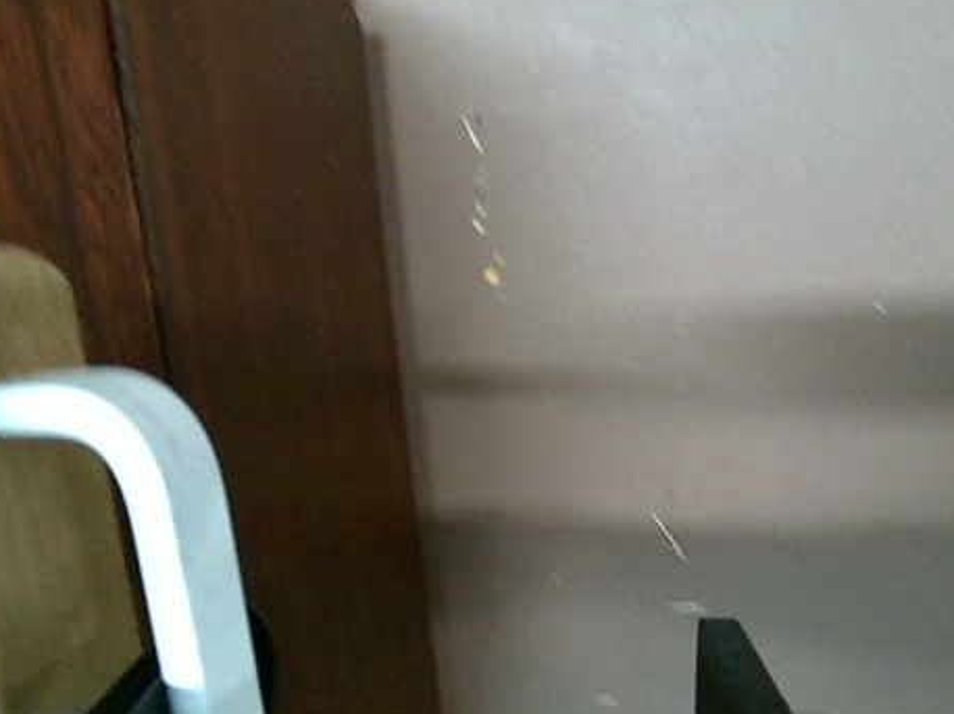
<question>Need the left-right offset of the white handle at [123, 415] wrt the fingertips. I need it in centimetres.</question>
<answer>left 4.6</answer>
